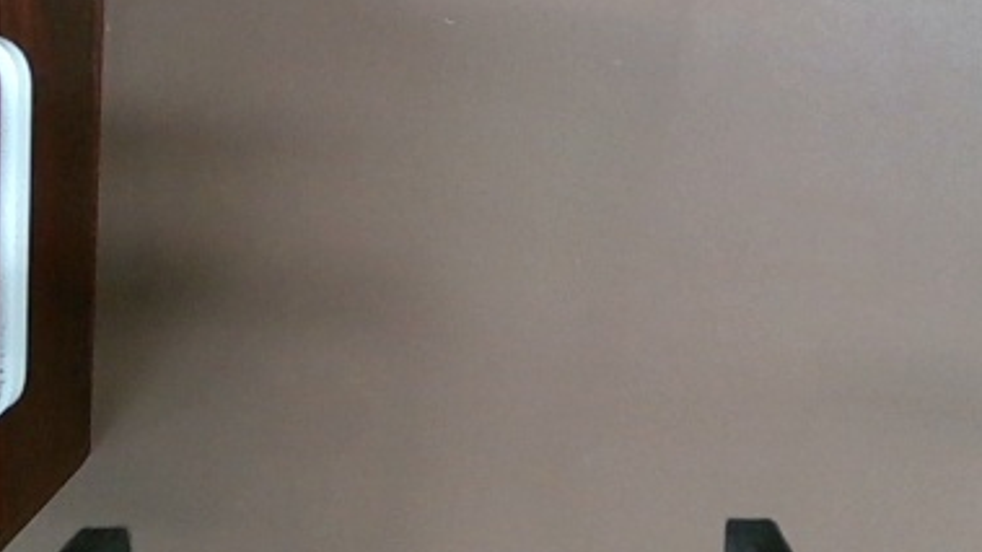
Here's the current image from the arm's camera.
[request] In the direction the gripper is pointing, would moving 20 cm take the fingertips beyond the white loop handle at (9, 231)? Yes or no?
[reply] No
[request] Need to move the gripper away from the white loop handle at (9, 231) — which way sideways should it go?
[reply] right
